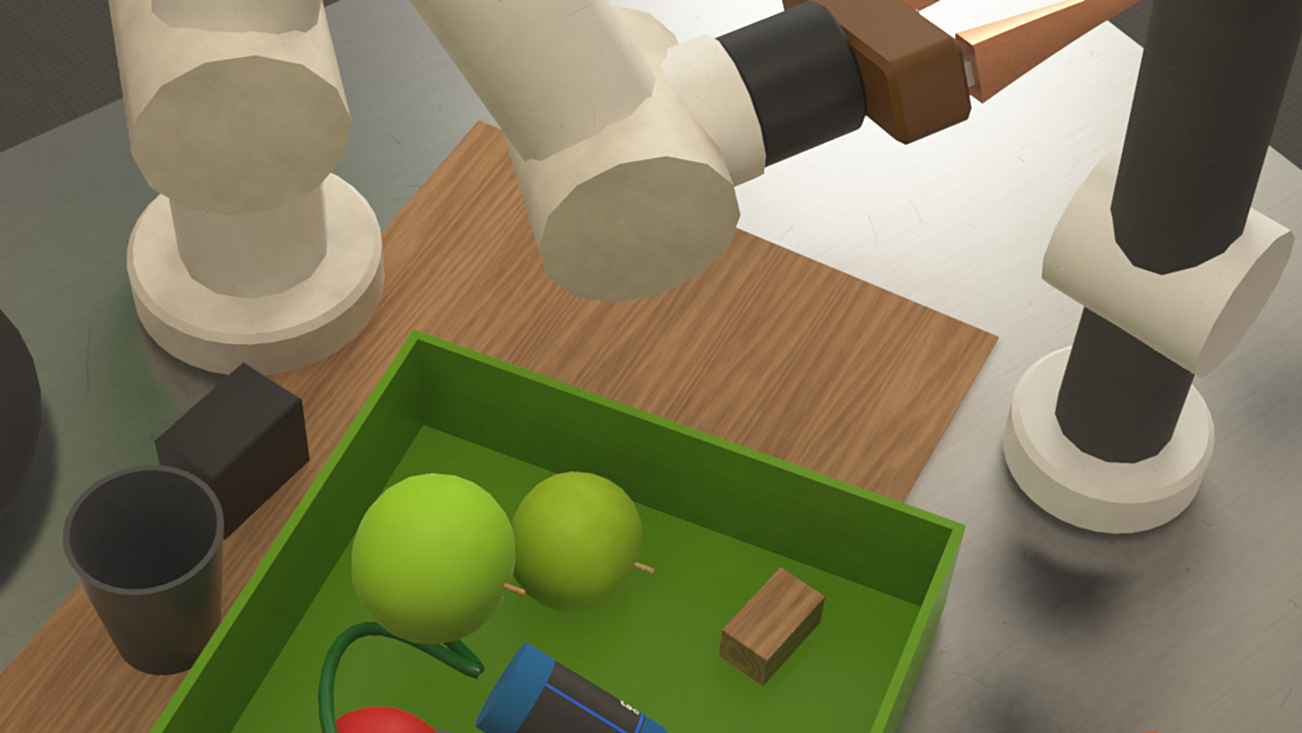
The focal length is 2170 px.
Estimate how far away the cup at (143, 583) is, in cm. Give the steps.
True size ~ 10.3 cm
Edges: (143, 466), (143, 672)
Apparent size = 672 - 466 = 206 px
Depth = focal length * true size / apparent size = 2170 * 10.3 / 206 = 108.5 cm
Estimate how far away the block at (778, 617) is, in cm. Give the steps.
True size ~ 5.5 cm
Edges: (734, 666), (808, 585)
Apparent size = sqrt((808 - 734)**2 + (666 - 585)**2) = 110 px
Depth = focal length * true size / apparent size = 2170 * 5.5 / 110 = 108.5 cm
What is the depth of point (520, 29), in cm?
104.4
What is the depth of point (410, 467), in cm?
115.7
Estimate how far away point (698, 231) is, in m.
1.132
